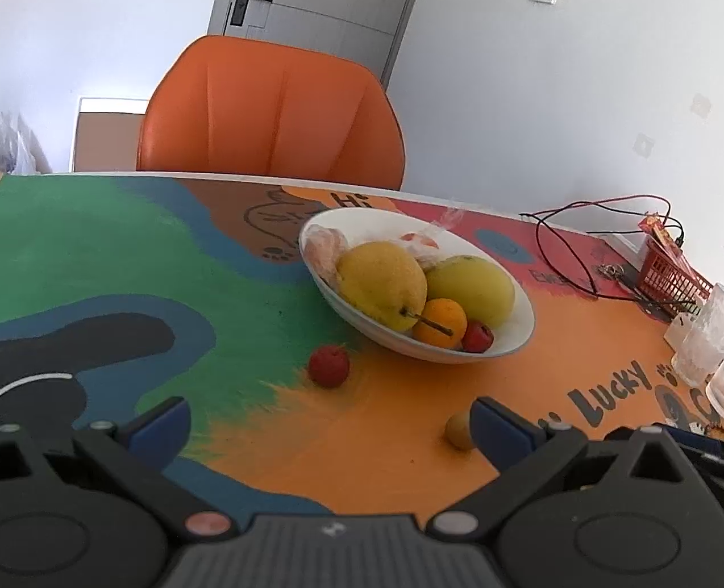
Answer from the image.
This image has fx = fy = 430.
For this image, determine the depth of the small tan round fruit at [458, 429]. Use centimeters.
23.7 centimeters

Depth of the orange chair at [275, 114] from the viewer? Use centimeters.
71.6 centimeters

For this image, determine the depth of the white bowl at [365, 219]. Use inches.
15.6 inches

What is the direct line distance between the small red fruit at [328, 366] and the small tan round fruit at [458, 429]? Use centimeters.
8.7 centimeters

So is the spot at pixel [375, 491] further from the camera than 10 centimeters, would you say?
Yes

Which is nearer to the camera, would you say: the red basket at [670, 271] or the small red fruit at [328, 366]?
The small red fruit

